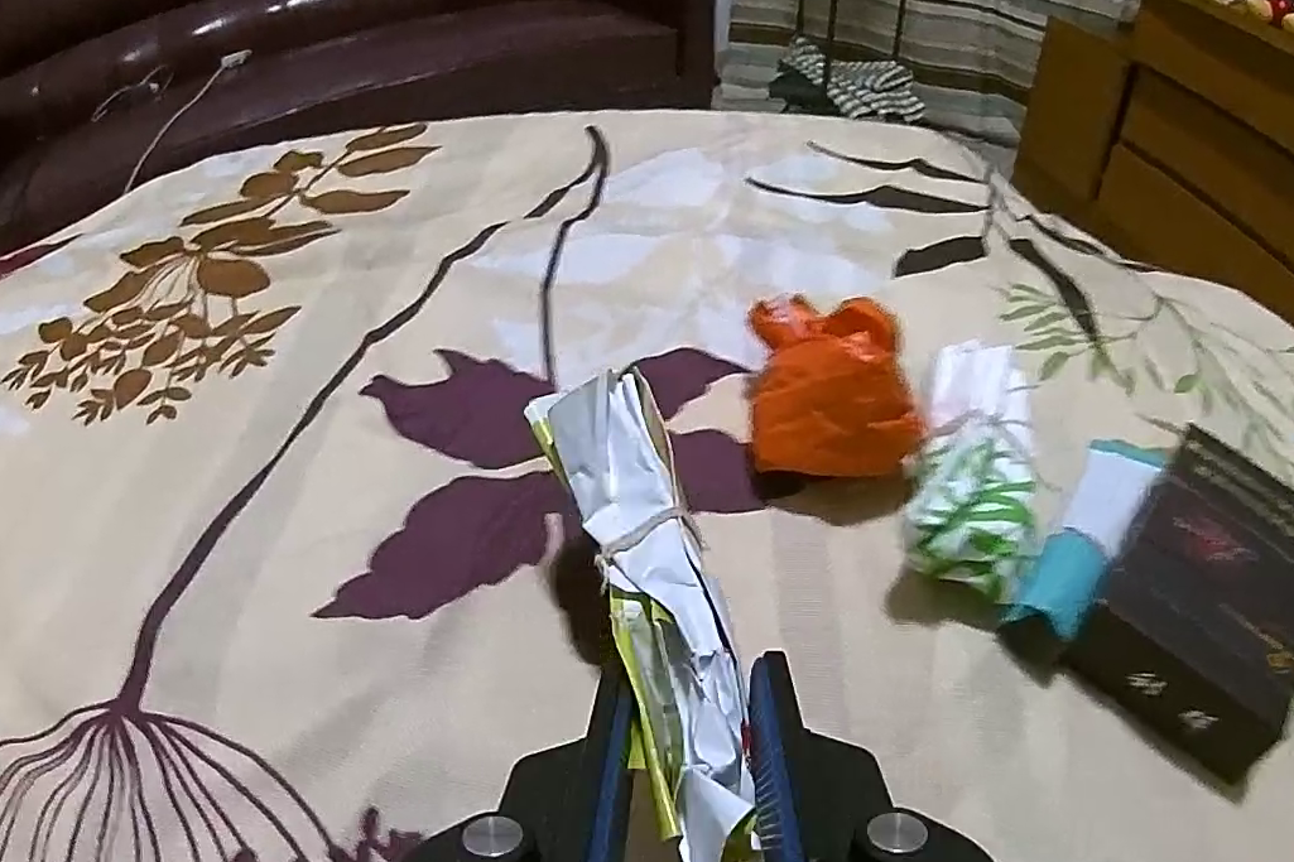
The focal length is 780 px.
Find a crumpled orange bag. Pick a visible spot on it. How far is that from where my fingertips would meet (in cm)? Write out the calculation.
Where the fingertips would meet: at (690, 698), depth: about 13.1 cm
Crumpled orange bag: at (826, 399), depth: about 17.1 cm
Forward = object depth - fingertip depth = 17.1 - 13.1 = 4.0 cm
Right of the fingertips: about 3.0 cm
Down from the fingertips: about -5.7 cm
Total distance = sqrt(forward^2 + right^2 + down^2) = sqrt(4.0^2 + 3.0^2 + (-5.7)^2) = 7.6 cm
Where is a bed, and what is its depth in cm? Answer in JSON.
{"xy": [201, 531], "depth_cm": 16.9}
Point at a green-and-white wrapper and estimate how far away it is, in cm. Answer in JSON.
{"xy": [977, 481], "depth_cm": 16.0}
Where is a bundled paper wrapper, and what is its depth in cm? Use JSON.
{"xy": [649, 557], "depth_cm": 12.5}
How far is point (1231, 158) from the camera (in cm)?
108.8
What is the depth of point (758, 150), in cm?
38.0
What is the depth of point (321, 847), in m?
0.12
